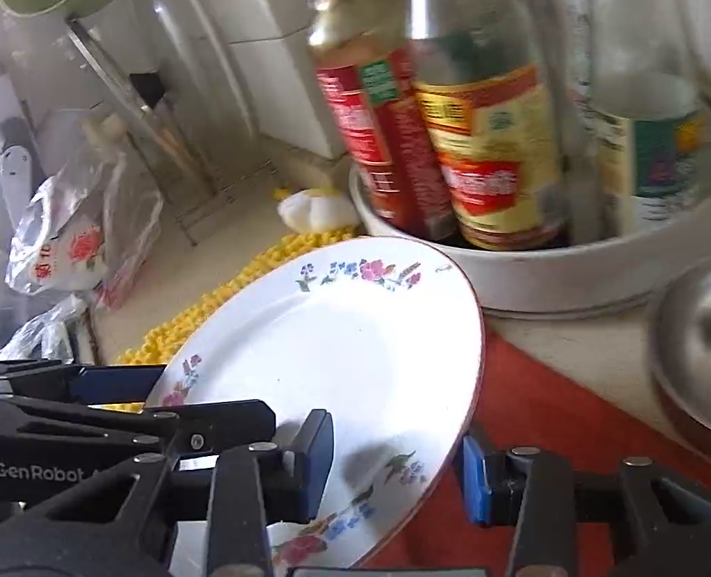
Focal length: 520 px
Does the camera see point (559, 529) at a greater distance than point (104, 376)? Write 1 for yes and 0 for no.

0

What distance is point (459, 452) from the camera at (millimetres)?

Approximately 117 millimetres

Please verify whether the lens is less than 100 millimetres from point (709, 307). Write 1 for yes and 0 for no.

0

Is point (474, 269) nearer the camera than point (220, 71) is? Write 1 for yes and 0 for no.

1

